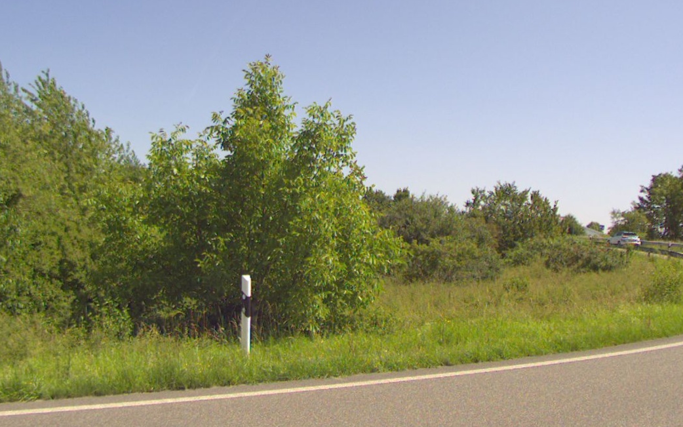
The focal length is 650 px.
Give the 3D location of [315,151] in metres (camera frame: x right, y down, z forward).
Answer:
(-0.46, -0.99, 10.97)

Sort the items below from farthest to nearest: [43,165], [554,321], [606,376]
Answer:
[43,165], [554,321], [606,376]

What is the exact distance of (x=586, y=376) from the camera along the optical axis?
769cm

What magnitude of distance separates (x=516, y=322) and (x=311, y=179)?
4.53 metres

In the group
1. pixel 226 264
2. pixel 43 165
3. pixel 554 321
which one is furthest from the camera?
pixel 43 165

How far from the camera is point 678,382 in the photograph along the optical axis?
7.45m

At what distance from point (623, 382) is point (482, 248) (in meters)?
28.0

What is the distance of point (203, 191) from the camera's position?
11.5m

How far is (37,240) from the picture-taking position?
17.3m

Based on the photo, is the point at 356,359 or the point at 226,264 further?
the point at 226,264

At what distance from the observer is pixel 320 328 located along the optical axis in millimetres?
10958

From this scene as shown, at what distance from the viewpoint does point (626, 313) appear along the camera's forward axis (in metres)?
13.9

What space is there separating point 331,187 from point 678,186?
69468 millimetres

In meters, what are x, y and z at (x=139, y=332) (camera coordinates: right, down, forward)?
(-3.52, 2.00, 10.92)

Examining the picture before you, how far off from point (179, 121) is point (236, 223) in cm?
212

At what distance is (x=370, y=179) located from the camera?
1128 cm

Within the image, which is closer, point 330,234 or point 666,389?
point 666,389

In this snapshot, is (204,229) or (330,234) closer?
(330,234)

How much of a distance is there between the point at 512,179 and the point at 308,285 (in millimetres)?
48626

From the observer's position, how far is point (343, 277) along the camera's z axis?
1207 cm

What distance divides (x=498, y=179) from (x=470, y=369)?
1992 inches

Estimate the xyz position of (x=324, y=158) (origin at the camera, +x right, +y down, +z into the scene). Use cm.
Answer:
(-30, -89, 1095)

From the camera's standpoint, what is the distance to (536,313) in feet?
43.8
